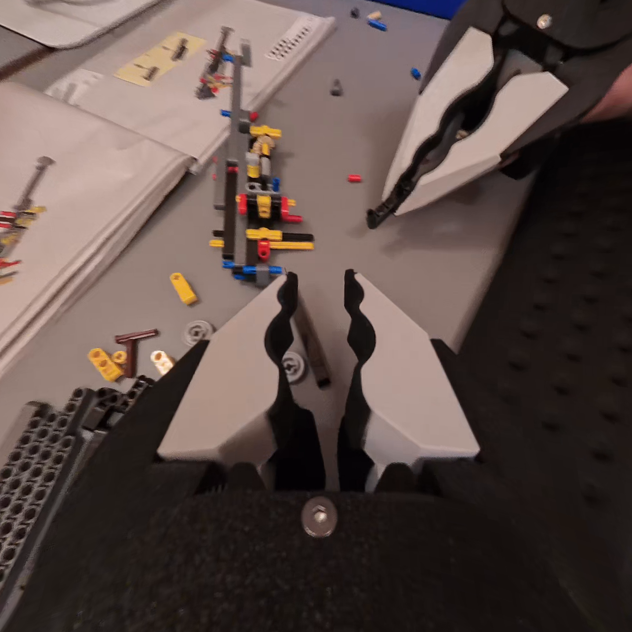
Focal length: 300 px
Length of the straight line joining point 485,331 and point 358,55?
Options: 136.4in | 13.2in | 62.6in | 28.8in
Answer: 13.2in
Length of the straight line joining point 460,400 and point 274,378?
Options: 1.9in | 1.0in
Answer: 1.9in
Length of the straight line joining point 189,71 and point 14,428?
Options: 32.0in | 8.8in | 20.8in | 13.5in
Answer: 13.5in
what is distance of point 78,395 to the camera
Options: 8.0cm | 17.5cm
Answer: 17.5cm
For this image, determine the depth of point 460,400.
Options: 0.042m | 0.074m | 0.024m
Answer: 0.074m
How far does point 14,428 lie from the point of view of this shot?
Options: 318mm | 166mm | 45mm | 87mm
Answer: 166mm
